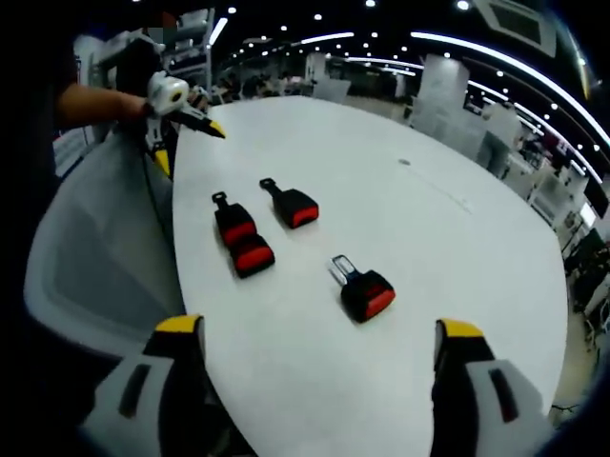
[INFO] sensor-to-pixel 277,325 distance (inches): 7.7
[INFO] sensor-to-pixel 424,358 distance (inches): 6.6
[INFO] sensor-to-pixel 365,98 distance (inches): 154.2
[INFO] sensor-to-pixel 373,156 distance (inches): 21.5
[INFO] sensor-to-pixel 203,172 distance (inches): 16.9
[INFO] sensor-to-pixel 347,70 distance (inches): 141.3
